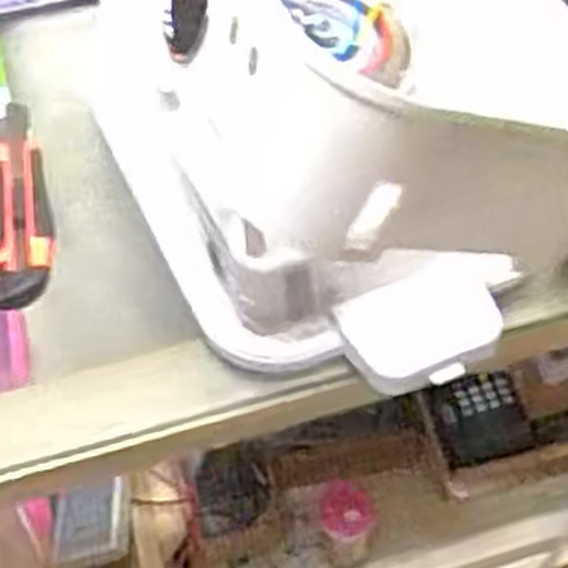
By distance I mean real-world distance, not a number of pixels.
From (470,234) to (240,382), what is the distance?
15.4 cm

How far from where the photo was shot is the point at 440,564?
2.911ft

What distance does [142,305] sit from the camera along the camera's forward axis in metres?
0.84

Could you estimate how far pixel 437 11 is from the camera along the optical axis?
700 mm

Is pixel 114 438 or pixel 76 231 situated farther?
pixel 76 231

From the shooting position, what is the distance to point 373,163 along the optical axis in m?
0.46

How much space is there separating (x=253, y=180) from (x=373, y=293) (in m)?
0.11

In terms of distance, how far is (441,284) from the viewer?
22.49 inches

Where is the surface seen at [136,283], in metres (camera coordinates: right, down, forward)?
(-0.122, -0.001, 0.831)

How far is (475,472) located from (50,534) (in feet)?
1.13

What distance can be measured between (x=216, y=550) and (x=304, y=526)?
7.7 centimetres

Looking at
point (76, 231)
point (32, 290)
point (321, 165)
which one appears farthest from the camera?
point (76, 231)

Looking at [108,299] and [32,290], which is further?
[108,299]

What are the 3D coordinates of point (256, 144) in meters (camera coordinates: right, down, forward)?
(-0.014, -0.069, 0.491)

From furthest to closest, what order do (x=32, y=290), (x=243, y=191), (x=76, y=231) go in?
(x=76, y=231) > (x=32, y=290) > (x=243, y=191)

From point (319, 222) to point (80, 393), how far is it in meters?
0.18

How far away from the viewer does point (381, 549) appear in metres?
0.88

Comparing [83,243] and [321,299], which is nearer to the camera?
[321,299]

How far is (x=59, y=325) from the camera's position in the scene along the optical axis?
0.89 m

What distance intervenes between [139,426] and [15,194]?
18.3 cm

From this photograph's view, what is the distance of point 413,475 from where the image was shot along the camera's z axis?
2.949 ft

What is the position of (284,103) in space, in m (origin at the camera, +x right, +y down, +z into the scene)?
(0.000, -0.083, 0.458)

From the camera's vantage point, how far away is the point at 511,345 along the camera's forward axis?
0.60 meters
